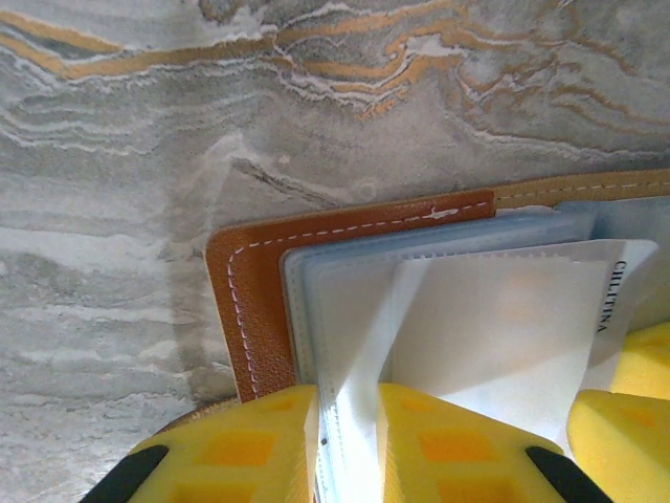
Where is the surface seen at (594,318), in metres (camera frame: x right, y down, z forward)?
(0.059, 0.015, 0.095)

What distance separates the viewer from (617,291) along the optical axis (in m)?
0.093

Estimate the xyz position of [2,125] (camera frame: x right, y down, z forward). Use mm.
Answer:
(-52, -19, 62)

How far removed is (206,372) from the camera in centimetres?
9.0

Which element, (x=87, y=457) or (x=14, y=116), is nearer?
(x=14, y=116)

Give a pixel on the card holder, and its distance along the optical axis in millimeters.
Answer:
(246, 304), 81 millimeters

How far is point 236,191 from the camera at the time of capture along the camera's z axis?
0.075 meters

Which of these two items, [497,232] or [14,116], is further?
[497,232]

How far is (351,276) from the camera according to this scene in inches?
3.14

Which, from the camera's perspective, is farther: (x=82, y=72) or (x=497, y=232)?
(x=497, y=232)

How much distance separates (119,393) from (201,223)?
0.043 metres

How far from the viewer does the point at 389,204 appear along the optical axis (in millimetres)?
81

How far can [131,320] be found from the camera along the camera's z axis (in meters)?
0.081

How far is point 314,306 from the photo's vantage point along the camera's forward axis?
0.081 m

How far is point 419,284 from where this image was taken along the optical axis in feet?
0.273

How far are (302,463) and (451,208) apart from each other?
0.178 ft

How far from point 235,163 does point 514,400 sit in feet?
0.281

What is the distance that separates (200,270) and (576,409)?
84mm
